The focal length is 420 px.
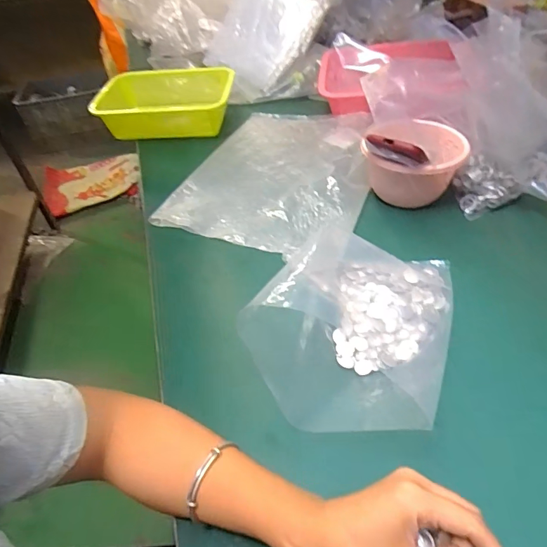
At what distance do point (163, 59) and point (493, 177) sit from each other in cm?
82.8

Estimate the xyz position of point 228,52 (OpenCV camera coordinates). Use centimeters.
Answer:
(-10.5, -51.9, 100.1)

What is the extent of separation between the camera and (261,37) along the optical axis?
3.123 feet

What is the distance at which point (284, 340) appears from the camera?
41.7cm

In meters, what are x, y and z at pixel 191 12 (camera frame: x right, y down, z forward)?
(-0.194, -0.618, 1.005)

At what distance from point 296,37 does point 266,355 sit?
79.3 cm

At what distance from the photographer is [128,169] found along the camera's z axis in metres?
2.093

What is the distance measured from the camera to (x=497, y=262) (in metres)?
0.577

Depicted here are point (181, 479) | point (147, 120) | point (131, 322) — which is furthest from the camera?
point (131, 322)

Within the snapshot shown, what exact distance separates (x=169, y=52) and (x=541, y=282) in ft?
3.095

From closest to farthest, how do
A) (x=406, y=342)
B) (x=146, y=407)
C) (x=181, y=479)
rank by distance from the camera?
1. (x=181, y=479)
2. (x=146, y=407)
3. (x=406, y=342)

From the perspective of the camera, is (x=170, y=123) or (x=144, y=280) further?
(x=144, y=280)

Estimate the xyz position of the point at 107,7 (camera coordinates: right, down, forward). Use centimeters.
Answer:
(-53.3, -85.3, 136.4)

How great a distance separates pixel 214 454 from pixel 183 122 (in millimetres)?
683

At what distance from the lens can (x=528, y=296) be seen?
54.2 centimetres

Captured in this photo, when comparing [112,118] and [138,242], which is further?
[138,242]

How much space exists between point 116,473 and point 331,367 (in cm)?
22.4

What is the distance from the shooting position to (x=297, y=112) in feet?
2.994

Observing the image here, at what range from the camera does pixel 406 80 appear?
0.715 metres

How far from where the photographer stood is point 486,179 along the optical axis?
632 mm

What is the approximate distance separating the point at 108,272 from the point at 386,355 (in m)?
1.479

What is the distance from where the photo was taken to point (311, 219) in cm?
63.9

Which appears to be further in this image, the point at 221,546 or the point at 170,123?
the point at 170,123
